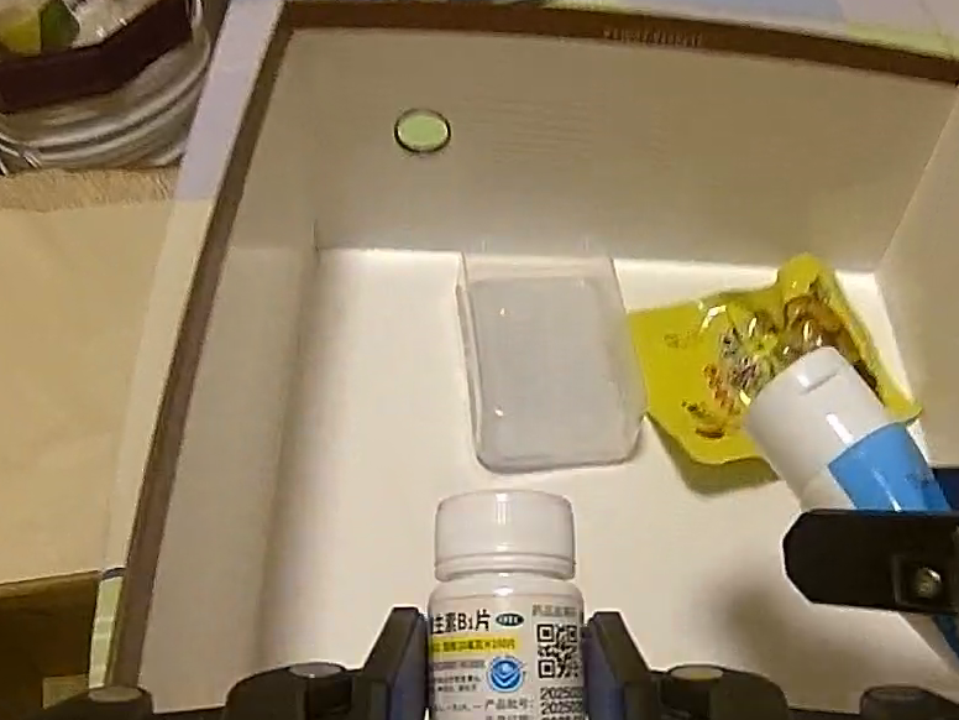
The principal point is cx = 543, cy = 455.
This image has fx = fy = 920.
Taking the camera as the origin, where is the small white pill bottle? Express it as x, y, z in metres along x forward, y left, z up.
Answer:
[0.137, 0.001, -0.030]
